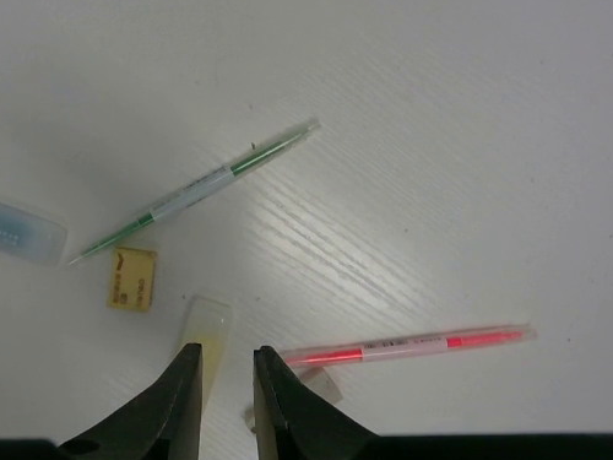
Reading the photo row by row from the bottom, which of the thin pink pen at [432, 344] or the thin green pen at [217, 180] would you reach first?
the thin pink pen
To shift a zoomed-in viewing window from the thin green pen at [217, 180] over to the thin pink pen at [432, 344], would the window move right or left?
right
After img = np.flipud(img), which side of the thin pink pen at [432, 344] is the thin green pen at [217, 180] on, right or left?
left
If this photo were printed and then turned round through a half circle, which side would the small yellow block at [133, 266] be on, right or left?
right
